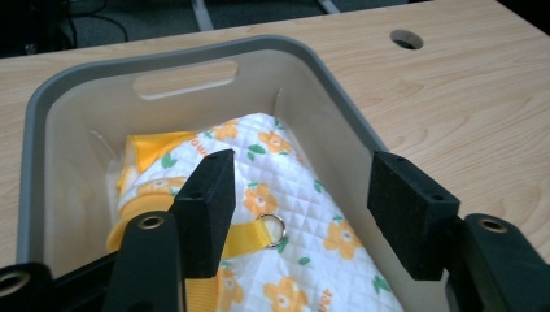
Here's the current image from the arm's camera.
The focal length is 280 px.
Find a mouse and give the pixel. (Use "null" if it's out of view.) null
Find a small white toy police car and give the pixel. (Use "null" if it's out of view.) null
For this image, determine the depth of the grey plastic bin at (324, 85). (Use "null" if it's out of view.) 213 mm
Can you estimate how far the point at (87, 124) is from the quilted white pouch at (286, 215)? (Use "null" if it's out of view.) 162 mm
